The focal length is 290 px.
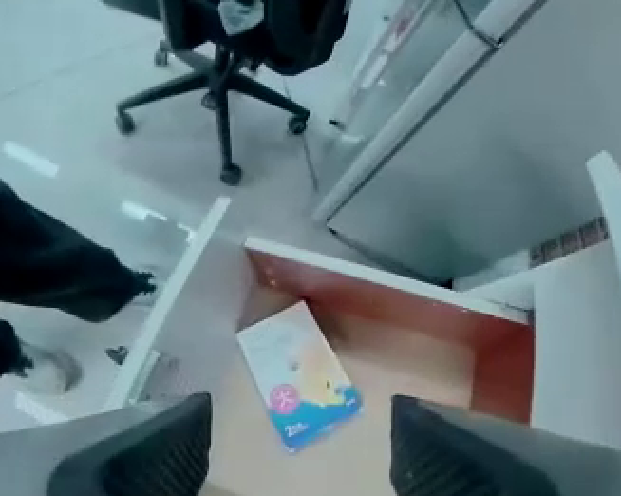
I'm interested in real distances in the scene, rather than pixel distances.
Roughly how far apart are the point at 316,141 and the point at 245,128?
27.3 cm

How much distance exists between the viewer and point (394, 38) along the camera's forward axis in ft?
2.55

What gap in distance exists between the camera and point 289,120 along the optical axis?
1040 millimetres

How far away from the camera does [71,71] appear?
0.86 m

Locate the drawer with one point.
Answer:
(430, 362)

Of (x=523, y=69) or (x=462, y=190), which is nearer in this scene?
(x=523, y=69)

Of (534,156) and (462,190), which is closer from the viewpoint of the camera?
(534,156)

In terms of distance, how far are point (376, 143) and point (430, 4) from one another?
15.97 inches

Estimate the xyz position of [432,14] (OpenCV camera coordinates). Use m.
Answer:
(0.278, -0.524, 0.518)

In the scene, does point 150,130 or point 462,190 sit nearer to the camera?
point 462,190

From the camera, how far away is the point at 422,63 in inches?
18.49

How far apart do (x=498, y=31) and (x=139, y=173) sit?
0.94 metres

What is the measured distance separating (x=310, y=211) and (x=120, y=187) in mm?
603

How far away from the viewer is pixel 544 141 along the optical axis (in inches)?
17.37

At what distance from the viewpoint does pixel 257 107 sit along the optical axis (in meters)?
1.06

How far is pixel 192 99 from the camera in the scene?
967 mm

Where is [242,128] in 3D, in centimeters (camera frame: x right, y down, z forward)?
(-24.9, -44.0, 99.2)

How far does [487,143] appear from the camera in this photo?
19.31 inches

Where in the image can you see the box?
[302, 379]
